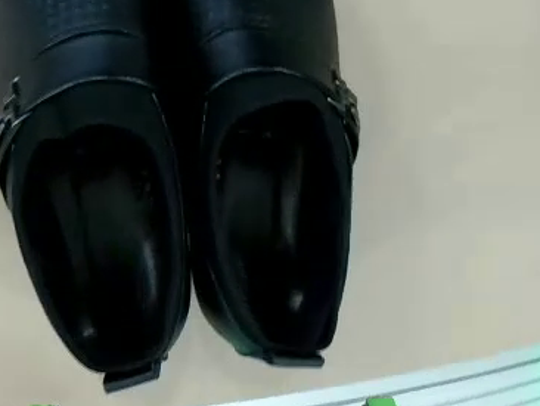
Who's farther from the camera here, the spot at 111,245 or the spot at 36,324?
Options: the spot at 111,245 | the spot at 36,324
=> the spot at 36,324
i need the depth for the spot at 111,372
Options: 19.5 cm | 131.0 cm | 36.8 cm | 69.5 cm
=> 19.5 cm
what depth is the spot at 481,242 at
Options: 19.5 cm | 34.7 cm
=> 34.7 cm
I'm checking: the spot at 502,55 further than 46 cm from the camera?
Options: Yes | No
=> No
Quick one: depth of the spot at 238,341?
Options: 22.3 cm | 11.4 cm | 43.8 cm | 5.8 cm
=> 22.3 cm
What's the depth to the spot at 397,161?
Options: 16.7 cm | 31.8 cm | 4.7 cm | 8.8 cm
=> 31.8 cm
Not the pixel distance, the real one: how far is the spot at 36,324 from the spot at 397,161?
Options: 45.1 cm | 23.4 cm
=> 23.4 cm
